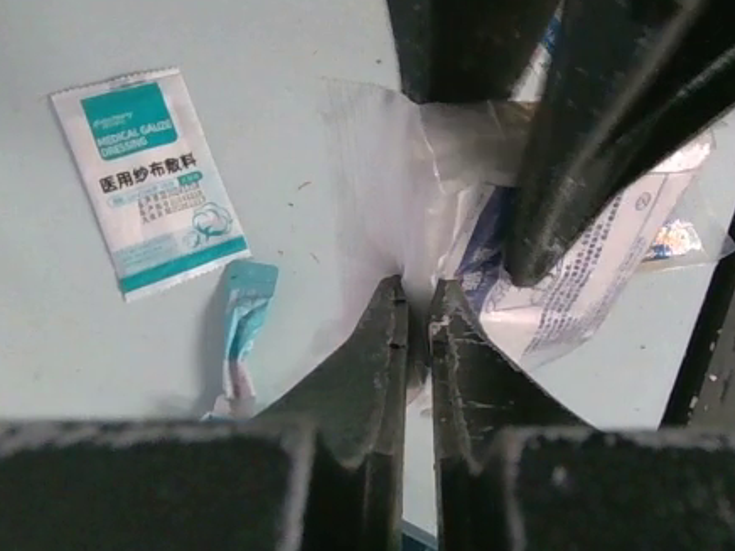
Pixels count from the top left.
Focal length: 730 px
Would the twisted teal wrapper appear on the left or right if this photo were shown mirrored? right
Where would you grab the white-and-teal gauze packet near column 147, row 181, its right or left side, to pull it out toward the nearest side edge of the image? left
